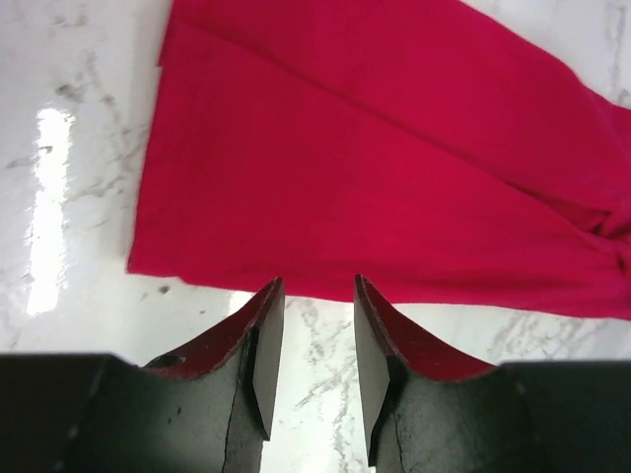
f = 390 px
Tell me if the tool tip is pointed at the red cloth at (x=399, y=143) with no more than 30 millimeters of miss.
Nope.
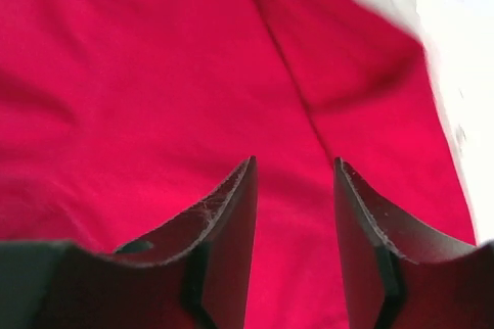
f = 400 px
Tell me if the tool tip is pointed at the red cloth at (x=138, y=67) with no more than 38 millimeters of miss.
Nope.
